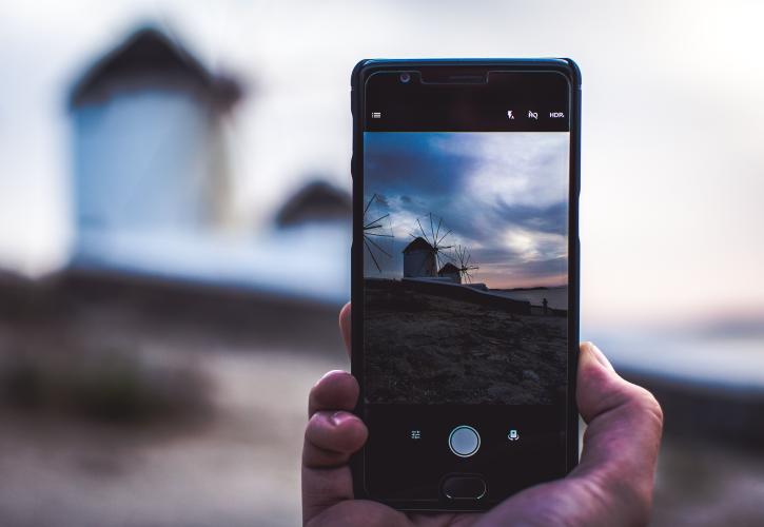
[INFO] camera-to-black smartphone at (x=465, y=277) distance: 11.1 in.
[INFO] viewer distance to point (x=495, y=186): 11.1 in.
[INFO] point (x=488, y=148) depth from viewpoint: 11.2 in.
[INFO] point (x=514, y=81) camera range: 11.4 in.
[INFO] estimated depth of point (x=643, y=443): 10.4 in.
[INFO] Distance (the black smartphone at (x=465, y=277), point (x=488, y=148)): 1.8 in.
